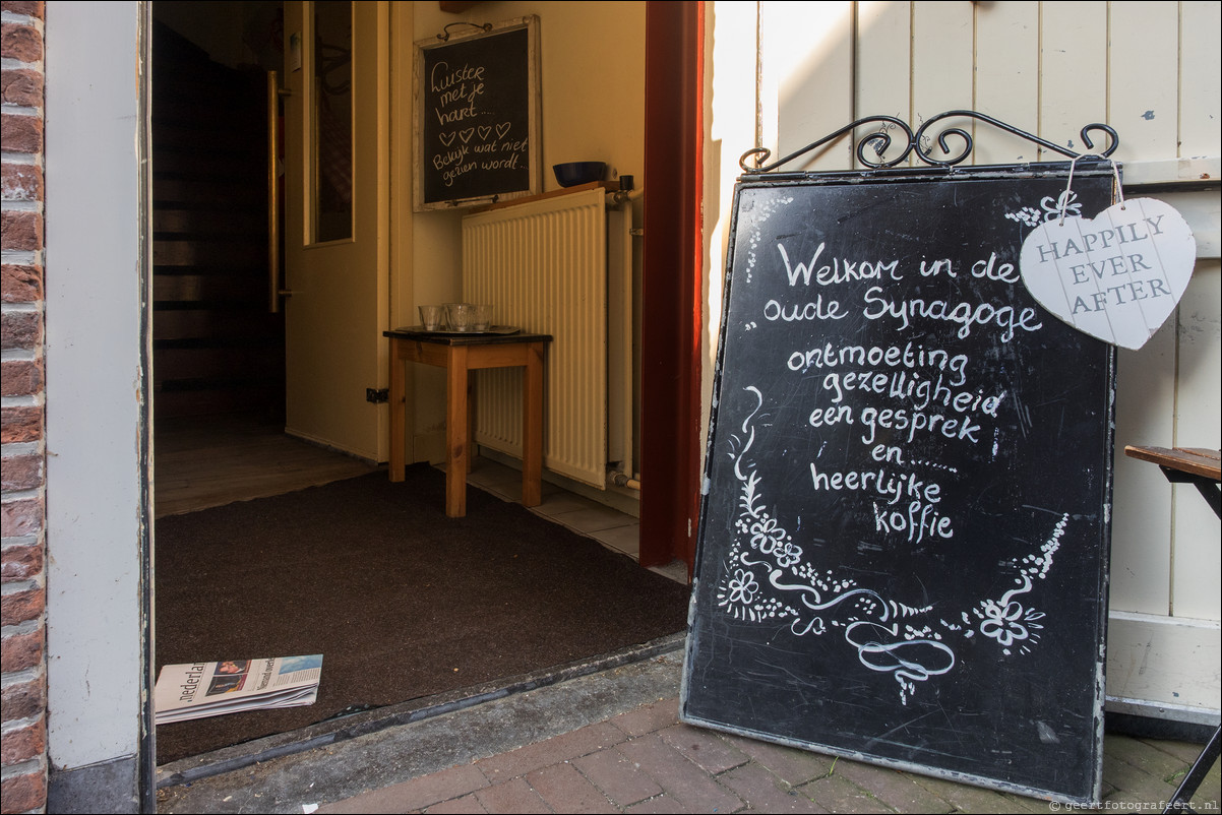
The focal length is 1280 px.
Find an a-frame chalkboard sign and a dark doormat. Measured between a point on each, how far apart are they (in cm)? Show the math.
A-frame chalkboard sign: pixel (906, 483), depth ≈ 207.0 cm
Dark doormat: pixel (390, 597), depth ≈ 287.0 cm
Offset across the image ≈ 102.0 cm
Depth offset = 287.0 - 207.0 = 80.0 cm
Distance = √(offset across the image² + depth offset²) = √(102.0² + 80.0²) = 129.6 cm
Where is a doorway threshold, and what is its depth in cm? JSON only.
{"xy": [403, 712], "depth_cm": 222.9}
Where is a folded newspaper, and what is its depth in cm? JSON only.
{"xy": [235, 687], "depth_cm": 233.4}
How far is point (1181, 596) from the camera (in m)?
2.181
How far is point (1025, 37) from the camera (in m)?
2.209
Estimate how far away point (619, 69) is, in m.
3.652
